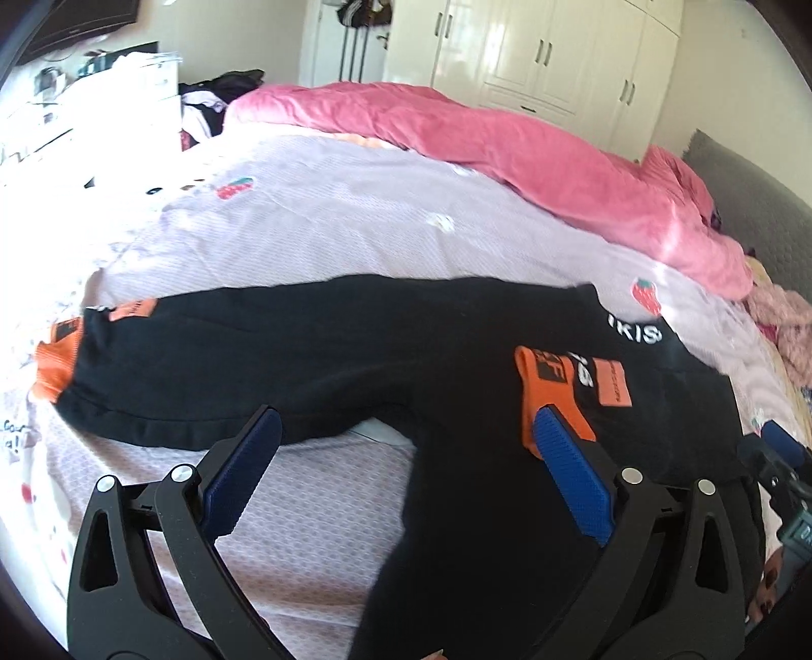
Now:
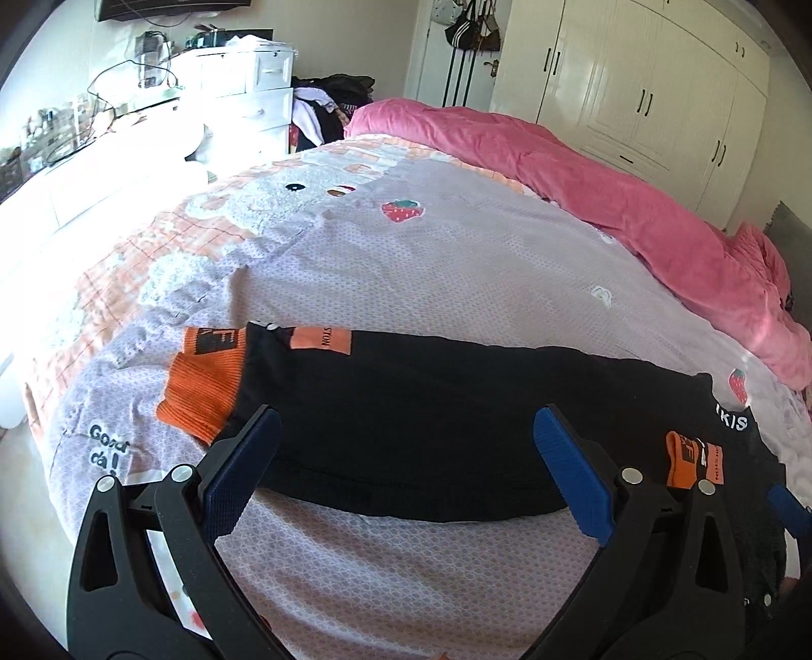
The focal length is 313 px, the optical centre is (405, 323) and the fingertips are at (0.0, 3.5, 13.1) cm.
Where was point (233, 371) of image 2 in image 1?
[73, 347]
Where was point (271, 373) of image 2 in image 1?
[96, 343]
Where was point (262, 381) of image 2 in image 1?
[90, 350]
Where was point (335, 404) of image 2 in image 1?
[131, 358]
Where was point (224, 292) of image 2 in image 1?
[82, 292]
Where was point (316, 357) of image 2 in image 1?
[126, 324]
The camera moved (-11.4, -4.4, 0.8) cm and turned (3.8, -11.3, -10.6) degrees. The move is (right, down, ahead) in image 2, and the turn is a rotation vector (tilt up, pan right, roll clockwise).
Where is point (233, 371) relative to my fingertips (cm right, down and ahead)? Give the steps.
Match in image 1: (73, 347)
Lens distortion: too large to triangulate
Estimated depth ≈ 16.9 cm
Right of the camera ≈ -10.5 cm
Down from the camera ≈ 2.9 cm
From the fingertips = (right, down, depth) - fingertips = (-10.5, 2.9, 16.9) - (0.0, 3.5, 13.1) = (-10.5, -0.6, 3.8) cm
Is that point where the fingertips would close? no
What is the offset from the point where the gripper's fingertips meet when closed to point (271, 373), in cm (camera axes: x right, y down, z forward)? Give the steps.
Match in image 1: (96, 343)
Lens distortion: too large to triangulate
Estimated depth ≈ 17.8 cm
Right of the camera ≈ -8.3 cm
Down from the camera ≈ 3.0 cm
From the fingertips = (right, down, depth) - fingertips = (-8.3, 3.0, 17.8) - (0.0, 3.5, 13.1) = (-8.3, -0.5, 4.7) cm
Is that point where the fingertips would close? no
